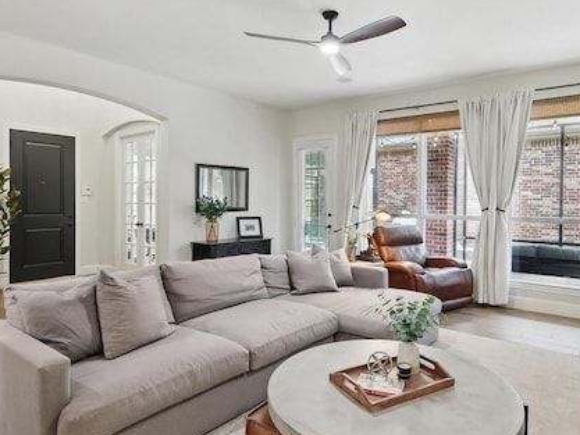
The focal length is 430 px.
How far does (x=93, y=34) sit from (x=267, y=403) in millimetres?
3507

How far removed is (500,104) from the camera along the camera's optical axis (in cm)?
473

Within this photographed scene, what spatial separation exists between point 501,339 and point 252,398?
2.40m

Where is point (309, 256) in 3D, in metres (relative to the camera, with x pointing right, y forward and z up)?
(0.19, 4.06, -0.36)

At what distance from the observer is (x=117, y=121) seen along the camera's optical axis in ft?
23.1

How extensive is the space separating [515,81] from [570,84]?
1.84 ft

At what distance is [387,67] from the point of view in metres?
4.65

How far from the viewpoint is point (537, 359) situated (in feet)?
11.0

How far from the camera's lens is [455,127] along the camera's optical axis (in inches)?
207

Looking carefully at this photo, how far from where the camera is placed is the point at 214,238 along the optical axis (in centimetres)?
571

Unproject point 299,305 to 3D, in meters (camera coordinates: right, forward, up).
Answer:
(0.08, 3.40, -0.68)

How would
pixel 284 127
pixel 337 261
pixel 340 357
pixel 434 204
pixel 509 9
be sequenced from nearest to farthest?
pixel 340 357, pixel 509 9, pixel 337 261, pixel 434 204, pixel 284 127

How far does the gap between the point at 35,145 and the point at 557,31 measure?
6942 mm

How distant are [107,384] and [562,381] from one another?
2.93 meters

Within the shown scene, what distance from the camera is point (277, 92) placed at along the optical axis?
581 cm

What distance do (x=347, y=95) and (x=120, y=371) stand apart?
15.6ft

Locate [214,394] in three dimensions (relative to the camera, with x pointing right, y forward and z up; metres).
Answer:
(-0.41, 2.48, -0.97)

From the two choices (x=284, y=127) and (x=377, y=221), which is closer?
(x=377, y=221)

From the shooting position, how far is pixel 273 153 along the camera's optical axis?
6.78 meters

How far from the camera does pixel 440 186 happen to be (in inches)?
217

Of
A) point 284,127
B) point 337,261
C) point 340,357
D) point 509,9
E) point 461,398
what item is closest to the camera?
point 461,398

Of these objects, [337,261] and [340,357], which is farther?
[337,261]

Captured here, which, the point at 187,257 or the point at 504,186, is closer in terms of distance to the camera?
the point at 504,186
